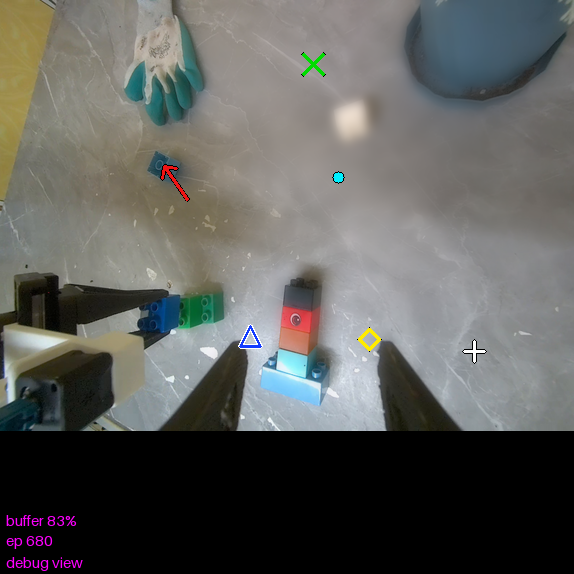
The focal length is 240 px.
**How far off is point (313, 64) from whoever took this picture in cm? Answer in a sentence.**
From the lens, point (313, 64) is about 31.5 cm away.

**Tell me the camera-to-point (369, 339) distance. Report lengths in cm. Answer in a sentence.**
The estimated depth of point (369, 339) from the camera is 24.2 cm.

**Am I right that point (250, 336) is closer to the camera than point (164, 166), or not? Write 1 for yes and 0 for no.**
1

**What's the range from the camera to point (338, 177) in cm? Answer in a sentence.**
From the viewpoint of this photo, point (338, 177) is 28.0 cm away.

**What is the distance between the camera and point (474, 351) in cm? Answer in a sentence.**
The distance between the lens and point (474, 351) is 20.6 cm.

